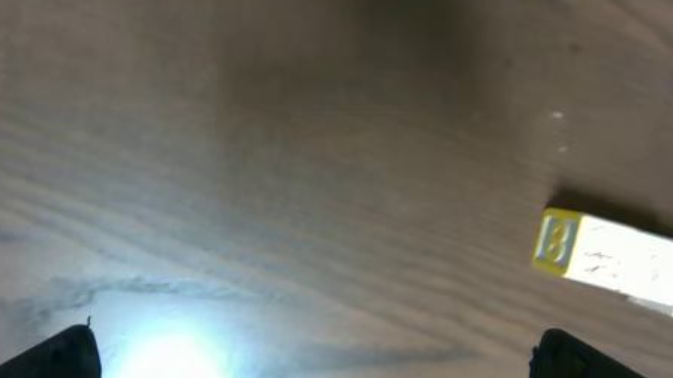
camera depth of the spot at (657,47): 10.4 in
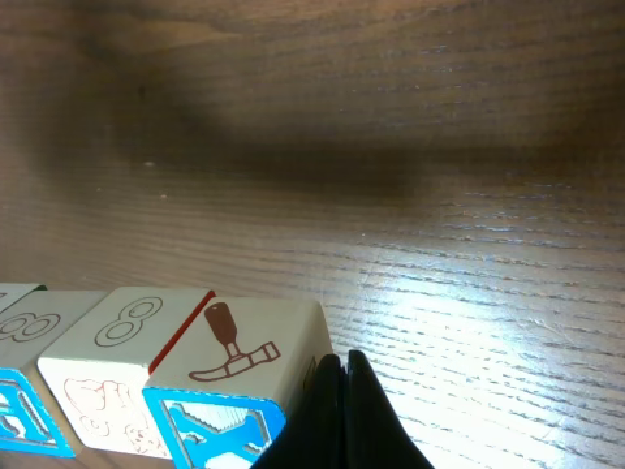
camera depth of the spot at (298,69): 6.3 in
